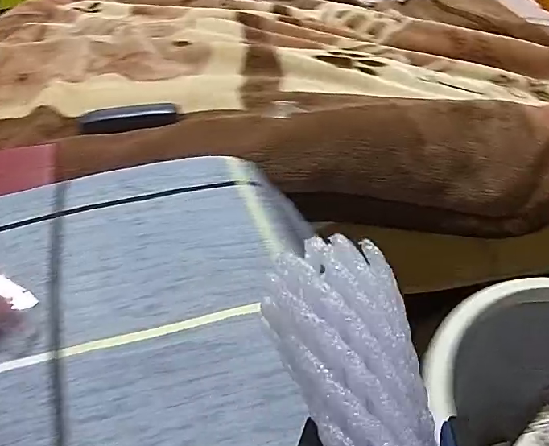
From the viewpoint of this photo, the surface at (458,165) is 0.644 metres away.
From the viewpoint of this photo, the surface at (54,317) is 0.293 metres away.
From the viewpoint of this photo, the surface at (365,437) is 0.097 metres away.
